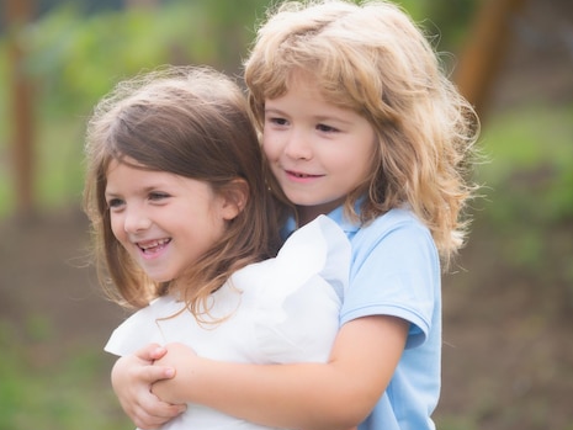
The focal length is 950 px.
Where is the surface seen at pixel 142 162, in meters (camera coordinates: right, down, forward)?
(-0.29, -0.11, 1.89)

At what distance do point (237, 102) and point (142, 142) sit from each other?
0.79ft

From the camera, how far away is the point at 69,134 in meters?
10.9

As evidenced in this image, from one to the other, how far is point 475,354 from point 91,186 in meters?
3.19

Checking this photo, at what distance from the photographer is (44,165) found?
972cm

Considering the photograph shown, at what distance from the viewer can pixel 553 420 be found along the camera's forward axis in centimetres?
404

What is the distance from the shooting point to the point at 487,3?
5.40 meters

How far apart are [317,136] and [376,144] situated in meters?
0.12

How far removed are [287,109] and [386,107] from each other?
19 centimetres

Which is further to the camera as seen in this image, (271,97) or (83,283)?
(83,283)

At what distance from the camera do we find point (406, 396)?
1.87 meters

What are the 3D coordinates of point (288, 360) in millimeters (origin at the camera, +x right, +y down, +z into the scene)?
(4, 266, 1747)

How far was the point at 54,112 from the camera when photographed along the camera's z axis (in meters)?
10.8

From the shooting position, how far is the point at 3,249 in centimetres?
725

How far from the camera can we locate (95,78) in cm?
637

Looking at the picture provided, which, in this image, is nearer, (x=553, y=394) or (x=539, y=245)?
(x=553, y=394)

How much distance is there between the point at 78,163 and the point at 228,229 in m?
7.18

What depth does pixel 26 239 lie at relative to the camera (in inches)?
293

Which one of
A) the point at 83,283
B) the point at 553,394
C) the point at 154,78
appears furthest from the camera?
the point at 83,283

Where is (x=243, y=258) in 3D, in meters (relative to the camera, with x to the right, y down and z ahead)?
(-0.09, 0.09, 1.93)

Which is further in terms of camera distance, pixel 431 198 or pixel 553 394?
pixel 553 394

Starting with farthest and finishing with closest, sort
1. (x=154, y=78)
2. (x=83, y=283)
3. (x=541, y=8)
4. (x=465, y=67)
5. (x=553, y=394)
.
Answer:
1. (x=541, y=8)
2. (x=83, y=283)
3. (x=465, y=67)
4. (x=553, y=394)
5. (x=154, y=78)

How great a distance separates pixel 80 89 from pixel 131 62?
51 centimetres
